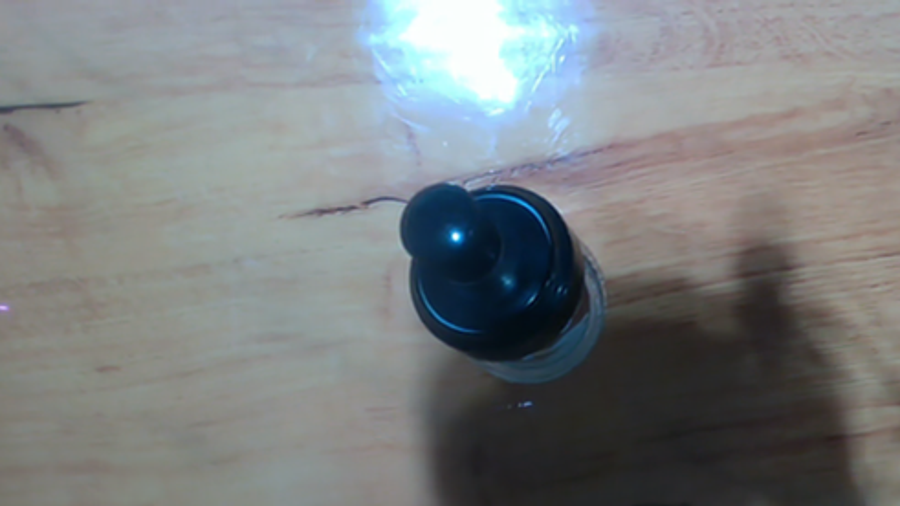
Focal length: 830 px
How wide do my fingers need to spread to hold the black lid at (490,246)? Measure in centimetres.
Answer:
Approximately 6.1 cm.
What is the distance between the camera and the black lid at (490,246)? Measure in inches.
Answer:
Approximately 10.8 in.
